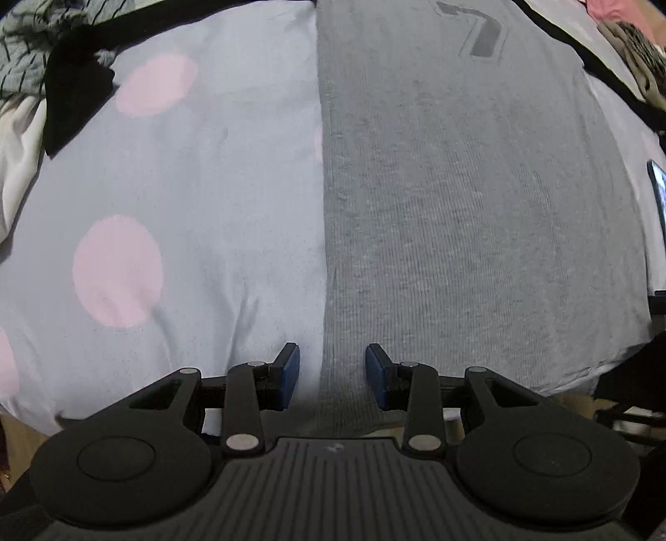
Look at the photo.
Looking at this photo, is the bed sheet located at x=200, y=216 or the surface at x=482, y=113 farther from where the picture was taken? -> surface at x=482, y=113
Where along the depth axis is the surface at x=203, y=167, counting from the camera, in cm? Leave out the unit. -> 15.8
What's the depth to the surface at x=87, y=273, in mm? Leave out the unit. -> 142
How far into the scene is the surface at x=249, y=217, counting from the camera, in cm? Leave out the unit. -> 15.8
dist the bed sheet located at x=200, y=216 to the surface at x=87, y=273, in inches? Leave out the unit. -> 3.2
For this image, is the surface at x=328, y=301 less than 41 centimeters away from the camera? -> yep
